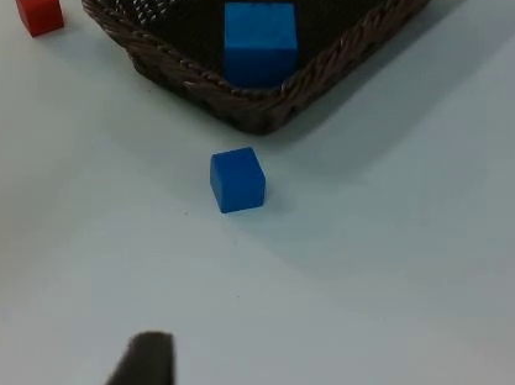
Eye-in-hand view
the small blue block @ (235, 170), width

3.5 cm

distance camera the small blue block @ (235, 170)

48.4 cm

